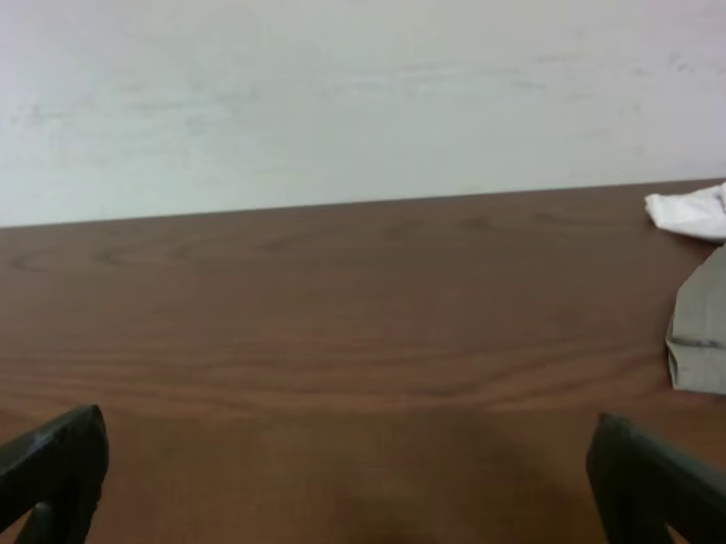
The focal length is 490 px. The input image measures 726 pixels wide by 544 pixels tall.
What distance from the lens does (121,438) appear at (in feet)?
1.053

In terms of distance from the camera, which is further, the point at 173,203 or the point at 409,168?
the point at 173,203

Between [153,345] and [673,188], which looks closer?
[153,345]

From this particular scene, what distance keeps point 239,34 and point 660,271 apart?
0.468m

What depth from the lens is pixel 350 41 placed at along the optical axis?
506 mm

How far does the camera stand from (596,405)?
314 millimetres

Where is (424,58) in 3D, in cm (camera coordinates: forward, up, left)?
(51.0, 22.2, -6.4)

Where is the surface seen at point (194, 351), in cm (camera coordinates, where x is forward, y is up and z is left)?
(39.2, -6.4, 13.6)

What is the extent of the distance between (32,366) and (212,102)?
0.327 metres

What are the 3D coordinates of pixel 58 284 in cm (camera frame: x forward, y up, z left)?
(50.4, -1.4, 32.1)

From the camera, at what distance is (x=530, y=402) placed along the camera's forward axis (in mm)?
321

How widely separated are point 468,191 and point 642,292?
0.233 m

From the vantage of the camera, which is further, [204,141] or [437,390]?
[204,141]

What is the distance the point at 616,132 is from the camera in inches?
21.15

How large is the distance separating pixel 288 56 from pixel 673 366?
1.476 ft

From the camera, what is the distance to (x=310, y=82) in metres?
0.529

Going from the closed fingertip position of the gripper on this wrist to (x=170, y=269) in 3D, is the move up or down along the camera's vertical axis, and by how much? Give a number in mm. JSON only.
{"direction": "up", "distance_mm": 37}

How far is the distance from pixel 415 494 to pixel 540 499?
6.6 cm

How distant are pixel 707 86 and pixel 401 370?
446 millimetres

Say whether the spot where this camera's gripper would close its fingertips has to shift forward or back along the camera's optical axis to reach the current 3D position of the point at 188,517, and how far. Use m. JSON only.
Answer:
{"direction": "forward", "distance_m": 0.174}

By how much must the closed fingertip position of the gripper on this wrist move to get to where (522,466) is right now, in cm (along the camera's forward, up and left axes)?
(18.6, -7.6, -9.4)

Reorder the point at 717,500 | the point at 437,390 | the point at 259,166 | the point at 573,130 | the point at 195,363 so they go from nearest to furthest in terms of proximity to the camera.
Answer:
1. the point at 717,500
2. the point at 437,390
3. the point at 195,363
4. the point at 573,130
5. the point at 259,166

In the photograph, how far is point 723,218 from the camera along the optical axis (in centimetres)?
45.3

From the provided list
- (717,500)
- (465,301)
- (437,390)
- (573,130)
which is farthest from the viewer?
(573,130)

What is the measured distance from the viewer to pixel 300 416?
12.84 inches

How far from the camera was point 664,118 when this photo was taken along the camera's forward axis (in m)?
0.527

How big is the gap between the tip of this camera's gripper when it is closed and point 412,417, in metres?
0.233
